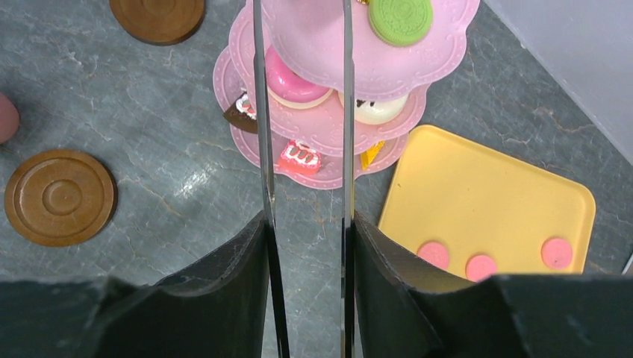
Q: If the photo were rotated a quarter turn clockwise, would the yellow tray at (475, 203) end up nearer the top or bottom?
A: Bottom
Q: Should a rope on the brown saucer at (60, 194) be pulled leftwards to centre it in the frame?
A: No
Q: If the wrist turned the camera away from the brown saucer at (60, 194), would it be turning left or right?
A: Right
